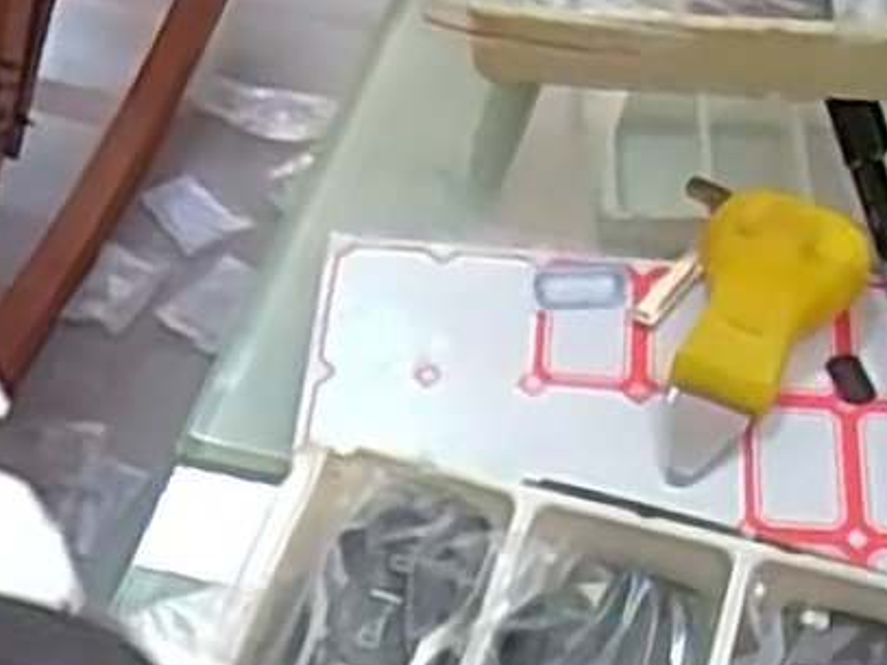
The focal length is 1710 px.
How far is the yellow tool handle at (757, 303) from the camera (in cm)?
40.0
